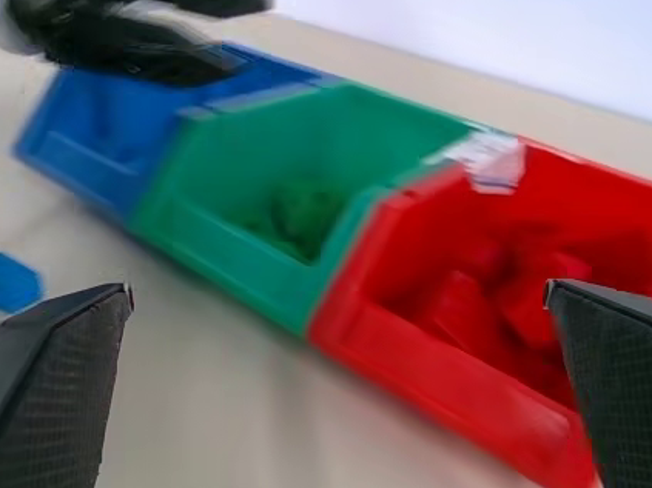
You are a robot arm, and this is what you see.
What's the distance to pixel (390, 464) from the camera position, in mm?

225 mm

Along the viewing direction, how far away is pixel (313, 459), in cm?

22.5 cm

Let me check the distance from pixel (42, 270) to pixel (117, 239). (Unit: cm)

4.5 cm

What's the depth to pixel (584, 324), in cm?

9.0 cm

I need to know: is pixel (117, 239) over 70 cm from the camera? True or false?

False

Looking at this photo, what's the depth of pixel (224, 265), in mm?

277 mm

